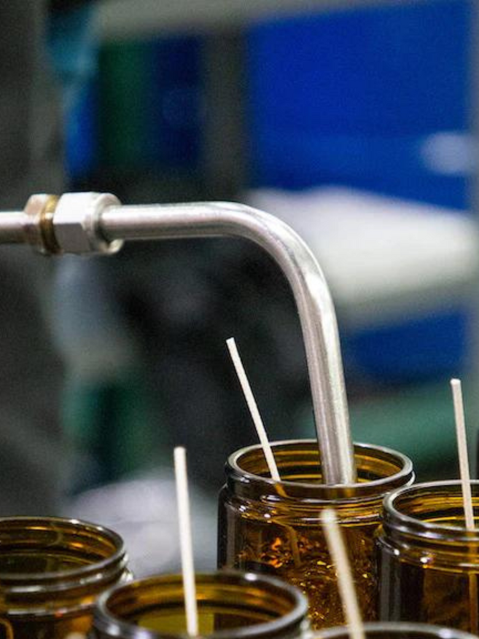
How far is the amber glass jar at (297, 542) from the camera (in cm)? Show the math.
Opposite edges: (224, 480), (414, 480)
True span ≈ 6.3 cm
Span in the image = 414 - 224 = 190 px
Focal length ≈ 3210 px
Distance = focal length · true span / span in the image = 3210 · 6.3 / 190 = 106.4 cm
